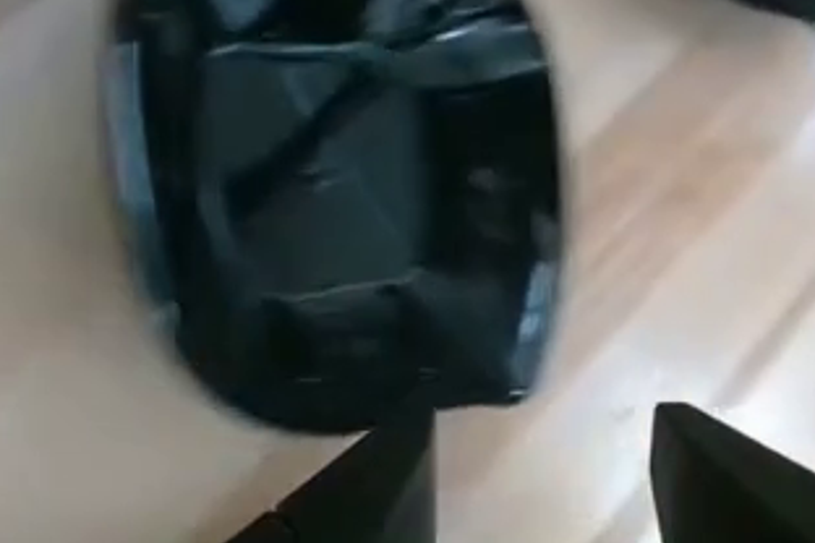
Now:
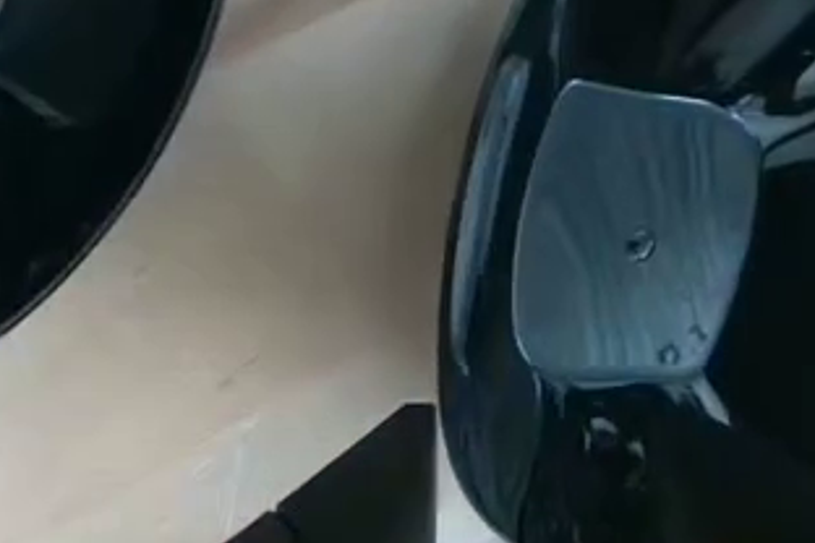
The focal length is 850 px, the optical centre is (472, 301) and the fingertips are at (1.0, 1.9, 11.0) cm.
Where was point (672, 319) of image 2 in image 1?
[372, 231]
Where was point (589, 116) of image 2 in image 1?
[240, 73]
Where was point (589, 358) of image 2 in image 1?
[304, 273]
